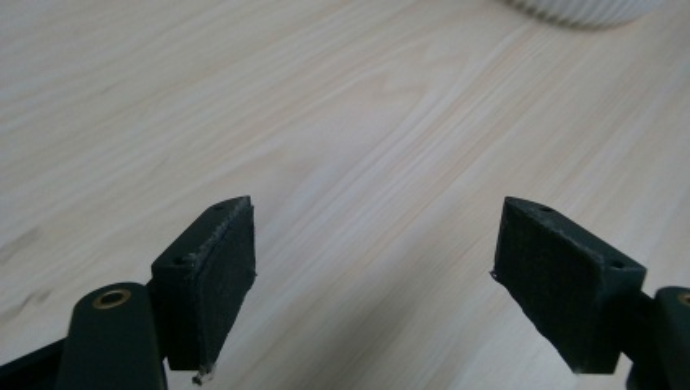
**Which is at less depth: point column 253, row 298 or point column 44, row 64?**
Measured from the camera, the closer of point column 253, row 298 and point column 44, row 64 is point column 253, row 298.

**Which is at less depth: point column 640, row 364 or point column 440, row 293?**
Measured from the camera, the closer of point column 640, row 364 and point column 440, row 293 is point column 640, row 364.

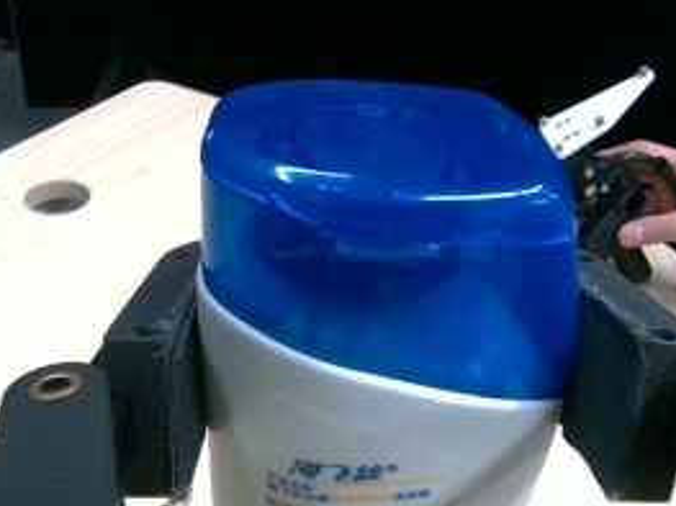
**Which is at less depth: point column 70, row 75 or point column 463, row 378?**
Measured from the camera, the closer of point column 70, row 75 and point column 463, row 378 is point column 463, row 378.

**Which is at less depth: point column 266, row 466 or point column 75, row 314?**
Measured from the camera, the closer of point column 266, row 466 and point column 75, row 314 is point column 266, row 466.

